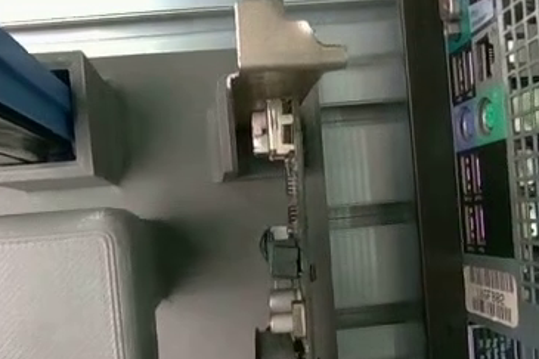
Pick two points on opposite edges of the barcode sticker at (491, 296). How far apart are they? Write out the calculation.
Physical span ≈ 1.8 cm
Edge pixels: (491, 269), (491, 319)
Apparent span = 319 - 269 = 50 px
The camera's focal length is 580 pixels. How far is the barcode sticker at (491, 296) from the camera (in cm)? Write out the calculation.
Distance from the camera = focal length × physical span / apparent span = 580 × 1.8 / 50 = 20.9 cm
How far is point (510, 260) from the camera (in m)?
0.18
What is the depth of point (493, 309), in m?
0.20
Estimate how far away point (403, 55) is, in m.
0.21
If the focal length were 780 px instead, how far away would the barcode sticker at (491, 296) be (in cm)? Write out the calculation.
Distance from the camera = focal length × physical span / apparent span = 780 × 1.8 / 50 = 28.1 cm
